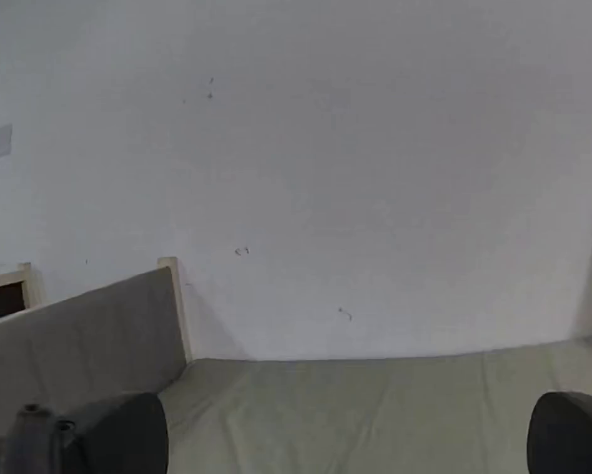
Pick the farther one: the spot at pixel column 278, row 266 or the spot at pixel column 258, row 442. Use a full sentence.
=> When the spot at pixel column 278, row 266 and the spot at pixel column 258, row 442 are compared by camera distance, the farther is the spot at pixel column 278, row 266.
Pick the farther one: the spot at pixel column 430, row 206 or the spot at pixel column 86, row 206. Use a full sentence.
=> When the spot at pixel column 430, row 206 and the spot at pixel column 86, row 206 are compared by camera distance, the farther is the spot at pixel column 86, row 206.
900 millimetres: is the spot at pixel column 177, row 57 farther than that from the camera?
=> Yes
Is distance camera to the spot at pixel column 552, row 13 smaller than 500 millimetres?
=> No
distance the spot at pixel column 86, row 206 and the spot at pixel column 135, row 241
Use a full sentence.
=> The spot at pixel column 135, row 241 lies at a distance from the spot at pixel column 86, row 206 of about 299 millimetres.
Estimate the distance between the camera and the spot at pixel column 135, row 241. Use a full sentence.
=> The spot at pixel column 135, row 241 has a depth from the camera of 1274 millimetres.
